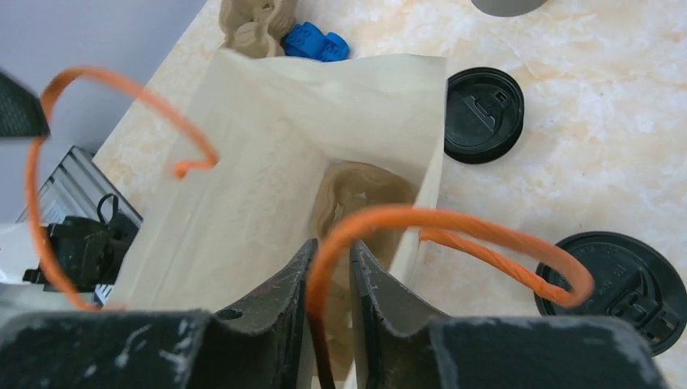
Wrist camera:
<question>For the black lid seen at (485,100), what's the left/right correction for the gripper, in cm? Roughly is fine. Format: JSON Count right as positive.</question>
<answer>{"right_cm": 15}</answer>
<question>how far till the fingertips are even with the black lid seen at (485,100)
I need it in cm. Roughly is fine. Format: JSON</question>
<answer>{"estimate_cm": 23}</answer>
